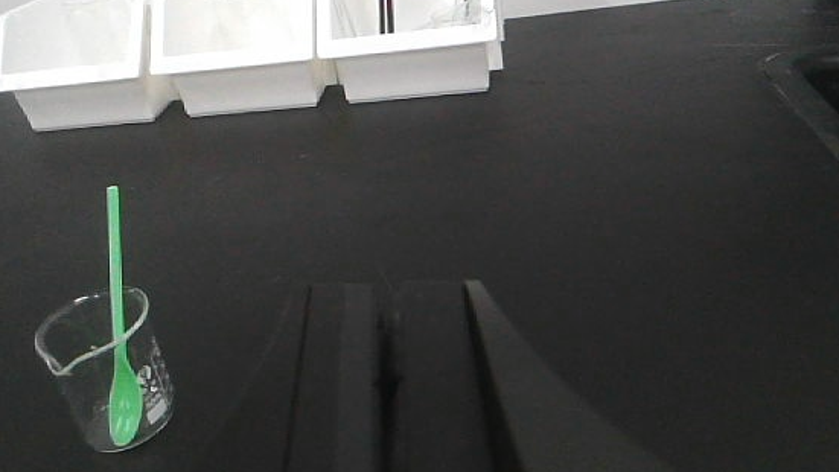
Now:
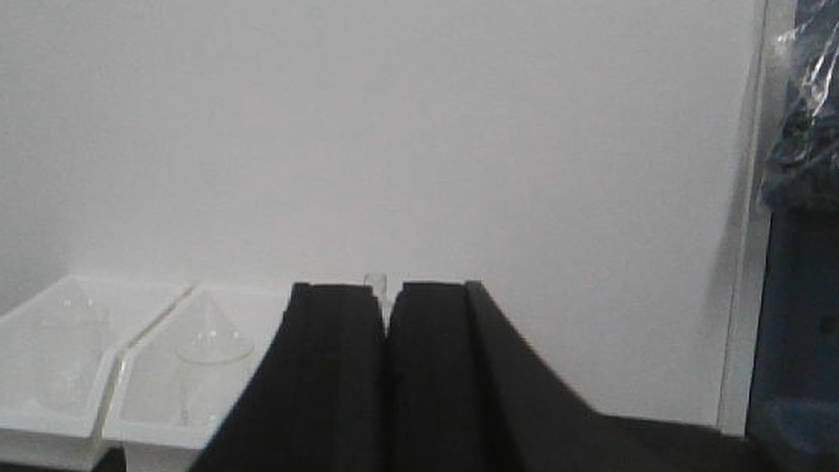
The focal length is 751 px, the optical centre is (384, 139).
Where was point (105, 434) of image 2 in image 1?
[153, 71]
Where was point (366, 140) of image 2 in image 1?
out of view
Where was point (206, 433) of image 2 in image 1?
[249, 49]
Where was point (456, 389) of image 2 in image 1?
on the gripper
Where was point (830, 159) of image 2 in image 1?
out of view
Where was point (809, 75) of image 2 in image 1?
out of view
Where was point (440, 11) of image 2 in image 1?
out of view
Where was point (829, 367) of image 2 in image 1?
out of view
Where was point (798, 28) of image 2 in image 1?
out of view
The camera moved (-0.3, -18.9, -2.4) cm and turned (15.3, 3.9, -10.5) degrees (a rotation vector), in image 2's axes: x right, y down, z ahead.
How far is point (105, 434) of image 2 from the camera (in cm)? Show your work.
Match in image 1: (153, 71)
Lens distortion: small
With the camera's turn undone = (153, 71) rotated by (-15.3, -3.9, 10.5) degrees = (93, 225)
Parallax in y = 225 - 434 = -209 px
Pixels from centre = 225 - 139 = 86 px
Depth = (focal length · move down - pixels from centre · move ahead) / parallax = (751 · (-18.9) - 86 · (-2.4)) / (-209) = (-14193.9 - (-206.4)) / (-209) = -13987.5 / (-209) = 66.9 cm
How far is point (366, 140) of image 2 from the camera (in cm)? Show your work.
Match in image 1: out of view, so can't triangulate
Depth ≈ 84.5 cm
